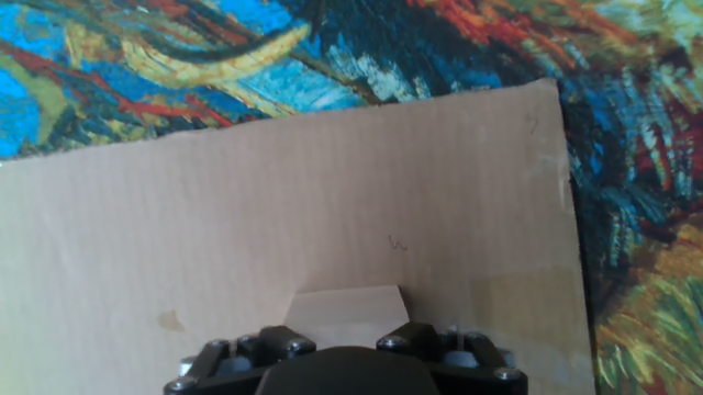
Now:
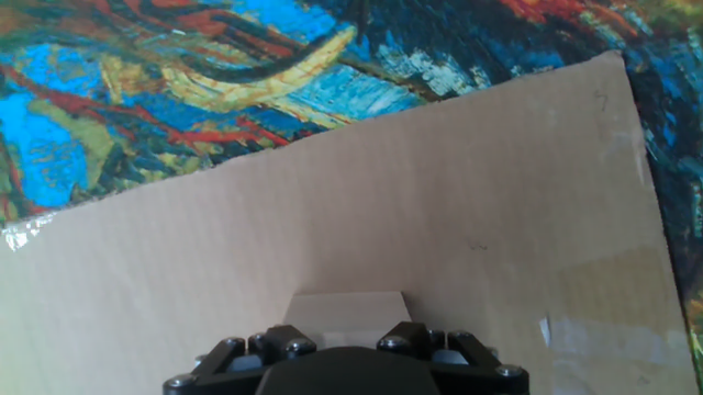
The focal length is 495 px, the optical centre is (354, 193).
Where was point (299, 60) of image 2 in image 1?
[252, 50]
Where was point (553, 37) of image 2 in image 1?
[494, 60]
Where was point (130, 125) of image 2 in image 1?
[84, 90]
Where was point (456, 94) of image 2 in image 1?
[396, 101]
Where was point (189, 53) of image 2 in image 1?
[149, 30]
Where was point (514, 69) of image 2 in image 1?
[454, 85]
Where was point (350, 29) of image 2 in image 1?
[305, 27]
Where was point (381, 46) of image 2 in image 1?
[332, 47]
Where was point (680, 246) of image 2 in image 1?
[595, 272]
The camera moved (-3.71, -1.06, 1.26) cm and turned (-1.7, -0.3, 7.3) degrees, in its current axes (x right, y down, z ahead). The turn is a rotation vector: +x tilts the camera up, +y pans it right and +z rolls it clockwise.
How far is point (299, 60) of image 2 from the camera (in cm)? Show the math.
Same point in image 1: (252, 50)
Lens distortion: small
Corrected for the turn = (252, 50) rotated by (1.7, 0.3, -7.3) degrees = (235, 48)
Shift in x = 235 − 299 = -64 px
Pixels from centre = 235 − 354 = -119 px
Depth = (focal length × move right − pixels from centre × move ahead) ÷ shift = (495 × (-3.71) − (-119) × 1.26) ÷ (-64) = (-1836.45 − (-149.94)) ÷ (-64) = -1686.51 ÷ (-64) = 26.4 cm
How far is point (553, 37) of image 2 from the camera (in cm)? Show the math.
Same point in image 1: (494, 60)
Lens distortion: small
Corrected for the turn = (494, 60) rotated by (1.7, 0.3, -7.3) degrees = (479, 27)
Shift in x = 479 − 553 = -74 px
Pixels from centre = 479 − 354 = 125 px
Depth = (focal length × move right − pixels from centre × move ahead) ÷ shift = (495 × (-3.71) − 125 × 1.26) ÷ (-74) = (-1836.45 − 157.5) ÷ (-74) = -1993.95 ÷ (-74) = 26.9 cm
